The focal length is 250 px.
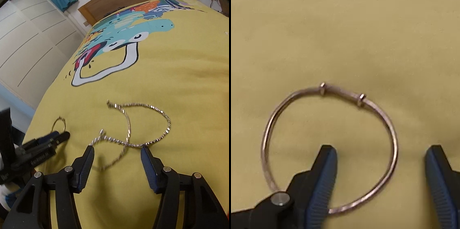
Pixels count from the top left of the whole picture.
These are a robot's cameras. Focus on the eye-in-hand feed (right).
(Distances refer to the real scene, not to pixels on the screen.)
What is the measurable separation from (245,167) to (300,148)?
0.108 feet

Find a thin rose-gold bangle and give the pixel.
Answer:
(391,133)

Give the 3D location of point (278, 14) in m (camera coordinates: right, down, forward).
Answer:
(-0.051, -0.072, 0.169)

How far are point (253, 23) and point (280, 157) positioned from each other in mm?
106

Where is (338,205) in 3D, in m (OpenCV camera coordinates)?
(-0.004, 0.042, 0.110)

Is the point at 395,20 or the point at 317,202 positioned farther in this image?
the point at 395,20

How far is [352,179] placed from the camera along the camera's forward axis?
4.49 inches

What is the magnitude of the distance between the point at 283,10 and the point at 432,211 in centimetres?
16.2

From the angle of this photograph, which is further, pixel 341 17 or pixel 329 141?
pixel 341 17

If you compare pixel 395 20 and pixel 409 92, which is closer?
pixel 409 92

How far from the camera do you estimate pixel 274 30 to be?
162 mm

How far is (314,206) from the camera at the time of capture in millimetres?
85

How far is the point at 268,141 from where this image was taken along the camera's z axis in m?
0.13

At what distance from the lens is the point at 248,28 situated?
169mm

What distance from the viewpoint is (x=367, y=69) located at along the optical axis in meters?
0.14

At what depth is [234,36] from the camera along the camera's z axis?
16.8cm

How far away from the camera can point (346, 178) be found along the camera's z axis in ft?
0.38

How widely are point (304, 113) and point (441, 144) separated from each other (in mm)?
71
